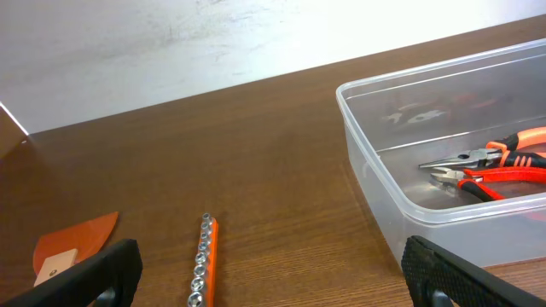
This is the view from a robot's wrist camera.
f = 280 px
Prompt: sideways offset the container at x=425, y=112 vs gripper
(Unit: centimeters)
Response: Right: 17.7 centimetres

Prompt: sideways offset the pliers at x=493, y=156 vs gripper
(Unit: centimeters)
Response: Right: 23.2 centimetres

Prompt: what is distance of the container at x=425, y=112 to the camera
(Unit: centimeters)
Response: Roughly 32.1 centimetres

Prompt: How far in front of the end effector tip, along its axis, is the pliers at x=493, y=156? (Unit: centimeters)
Response: Roughly 18.8 centimetres

